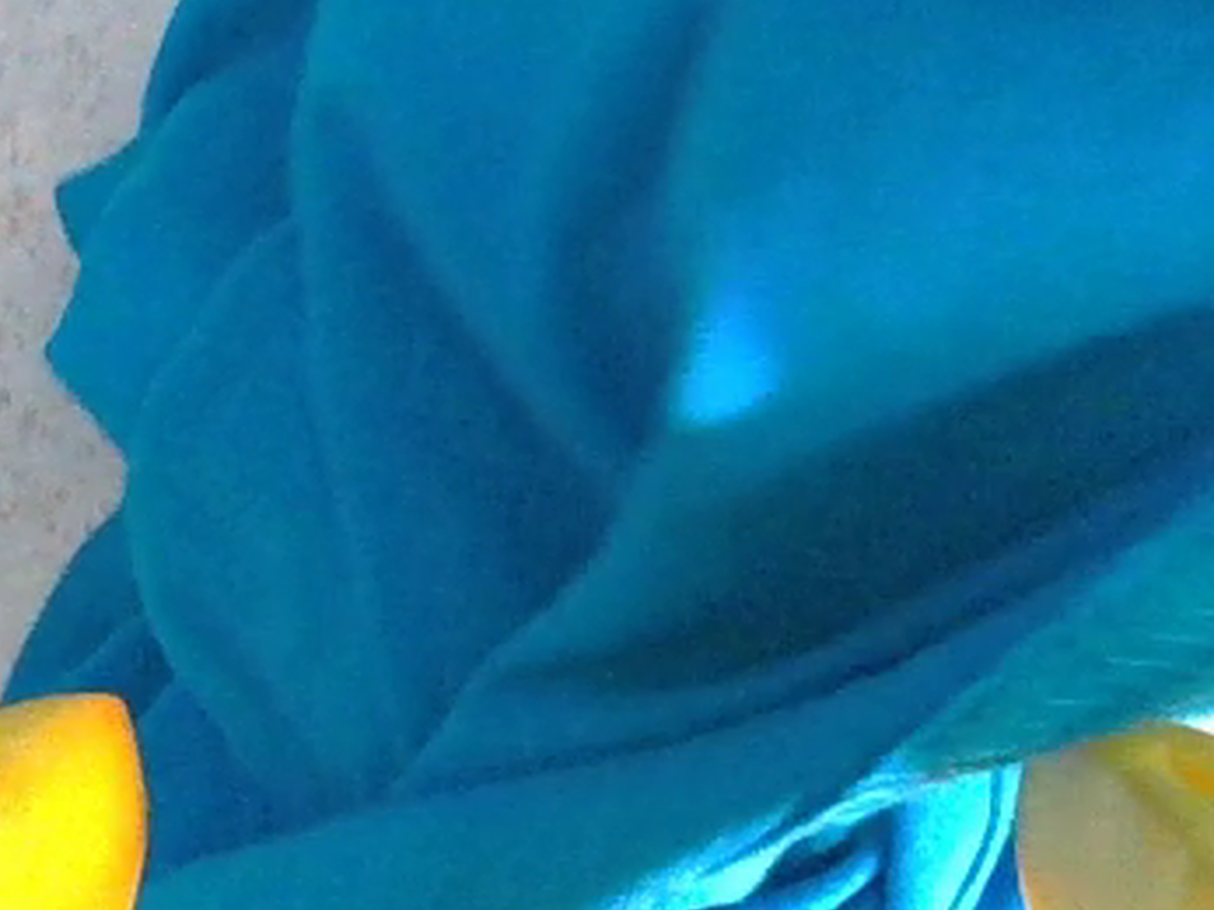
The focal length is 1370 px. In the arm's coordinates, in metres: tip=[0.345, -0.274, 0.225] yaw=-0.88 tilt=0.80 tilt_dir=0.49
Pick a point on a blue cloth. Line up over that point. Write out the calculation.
Blue cloth: at (732, 341)
Where the gripper would land: (574, 778)
Offset right in the image ≈ 0.007 m
Offset up in the image ≈ 0.027 m
Image right, in the arm's axes = (cos(yaw), sin(yaw)) = (cos(-0.88), sin(-0.88)) = (0.637, -0.771)
Image up, in the arm's axes = (-sin(yaw), cos(yaw)) = (0.771, 0.637)
Move = offset right × image right + offset up × image up = 0.007 × (0.637, -0.771) + 0.027 × (0.771, 0.637) = (0.025, 0.012) m
New position = tip + move = (0.345, -0.274) + (0.025, 0.012) = (0.370, -0.262) m
Length of the move = √(0.025² + 0.012²) = 0.028 m
Lined up before the move (within 0.02 m)? 0.028 ≥ 0.02, so no
